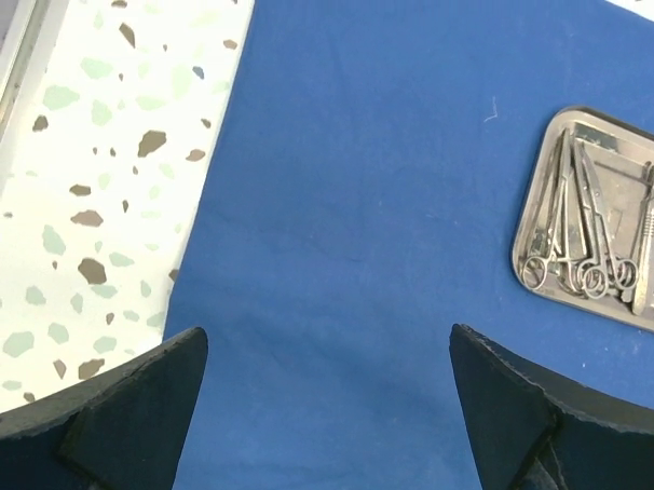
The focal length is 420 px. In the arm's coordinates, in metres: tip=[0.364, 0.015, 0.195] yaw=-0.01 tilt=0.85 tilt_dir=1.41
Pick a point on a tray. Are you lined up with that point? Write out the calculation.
Tray: pixel (629, 275)
Going straight down, the gripper lands at: (301, 293)
Error right in the image ≈ 0.293 m
Error up in the image ≈ 0.011 m
Image right, in the arm's axes = (cos(yaw), sin(yaw)) = (cos(-0.01), sin(-0.01)) = (1.000, -0.010)
Image up, in the arm's axes = (-sin(yaw), cos(yaw)) = (0.010, 1.000)
Move = error right * image right + error up * image up = 0.293 * (1.000, -0.010) + 0.011 * (0.010, 1.000) = (0.293, 0.008) m
Goal = tip + move = (0.364, 0.015) + (0.293, 0.008) = (0.657, 0.023) m
Length of the move = sqrt(0.293^2 + 0.008^2) = 0.293 m
Lined up (within 0.02 m)? 0.293 >= 0.02, so no
